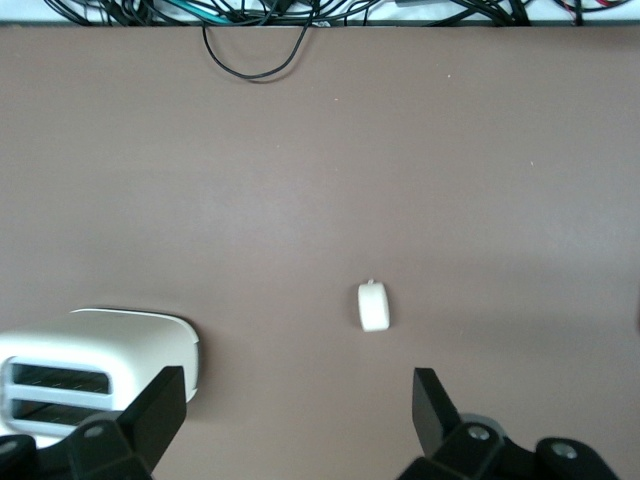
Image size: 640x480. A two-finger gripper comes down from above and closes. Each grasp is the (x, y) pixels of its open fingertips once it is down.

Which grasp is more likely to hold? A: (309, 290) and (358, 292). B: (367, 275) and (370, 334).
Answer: B

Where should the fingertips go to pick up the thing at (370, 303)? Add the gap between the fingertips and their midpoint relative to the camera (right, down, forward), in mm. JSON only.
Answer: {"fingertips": [[353, 307], [395, 302]], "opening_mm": 57, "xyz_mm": [69, 83, 527]}

